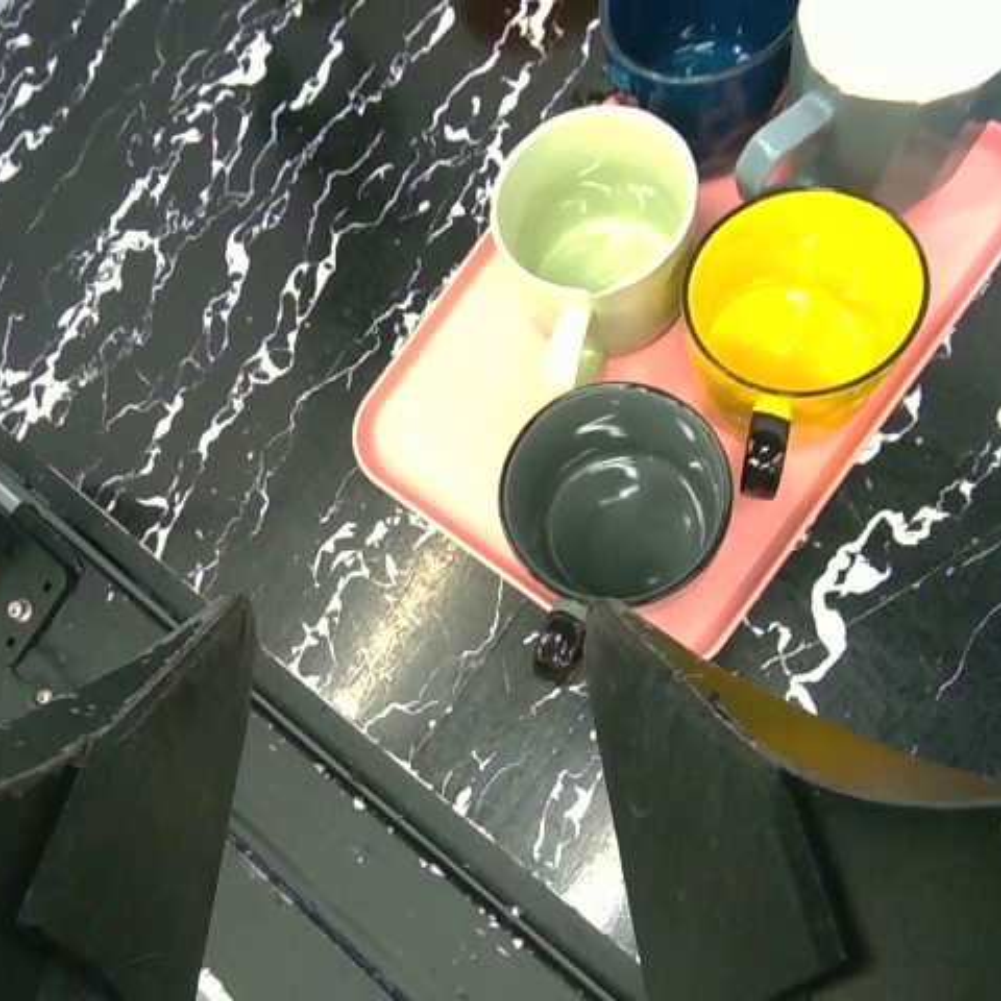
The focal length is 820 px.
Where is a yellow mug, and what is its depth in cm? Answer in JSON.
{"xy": [806, 286], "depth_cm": 37.0}
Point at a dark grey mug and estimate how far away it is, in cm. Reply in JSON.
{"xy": [616, 491], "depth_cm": 38.6}
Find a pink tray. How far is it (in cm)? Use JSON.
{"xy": [453, 397], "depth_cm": 43.9}
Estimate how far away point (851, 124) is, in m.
0.31
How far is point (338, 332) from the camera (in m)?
0.47
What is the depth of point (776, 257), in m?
0.35
